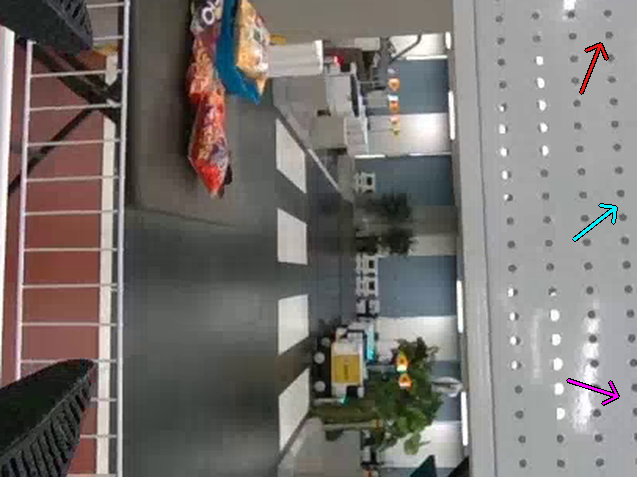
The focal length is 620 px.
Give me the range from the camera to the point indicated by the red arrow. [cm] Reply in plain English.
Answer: Maybe 41.2 centimeters.
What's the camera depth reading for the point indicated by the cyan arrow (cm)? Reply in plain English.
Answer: The camera is 40.6 centimeters from the point indicated by the cyan arrow.
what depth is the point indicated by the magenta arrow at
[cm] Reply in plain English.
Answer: Somewhere near 39.9 centimeters.
